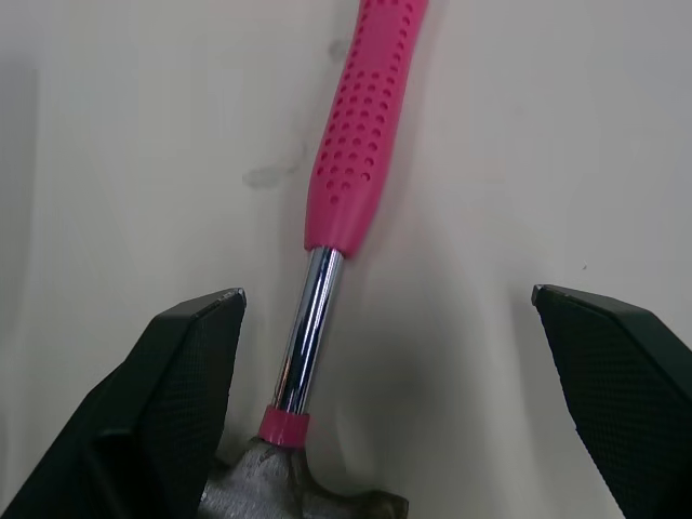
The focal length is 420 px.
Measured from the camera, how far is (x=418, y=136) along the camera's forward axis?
129mm

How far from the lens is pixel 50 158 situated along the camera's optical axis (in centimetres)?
14.9

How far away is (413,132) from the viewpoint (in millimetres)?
130

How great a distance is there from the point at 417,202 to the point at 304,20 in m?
0.081

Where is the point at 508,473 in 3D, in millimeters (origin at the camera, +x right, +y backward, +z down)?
(38, -100, 50)

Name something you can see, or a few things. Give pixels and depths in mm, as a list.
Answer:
- hammer (357, 161): 119 mm

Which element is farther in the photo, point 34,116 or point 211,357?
point 34,116

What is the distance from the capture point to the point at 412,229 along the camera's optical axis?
0.121m

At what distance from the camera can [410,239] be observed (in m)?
0.120

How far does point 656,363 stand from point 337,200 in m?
0.079

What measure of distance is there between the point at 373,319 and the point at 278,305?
2.8 centimetres

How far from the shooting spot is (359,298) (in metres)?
0.118

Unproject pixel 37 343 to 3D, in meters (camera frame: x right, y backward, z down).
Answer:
(-0.093, -0.126, 0.024)

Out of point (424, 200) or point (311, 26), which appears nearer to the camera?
point (424, 200)

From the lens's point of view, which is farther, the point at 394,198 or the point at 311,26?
the point at 311,26

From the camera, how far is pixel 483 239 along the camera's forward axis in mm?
118

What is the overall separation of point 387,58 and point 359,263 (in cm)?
6.4

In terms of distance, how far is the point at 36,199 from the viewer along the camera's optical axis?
14.4 cm
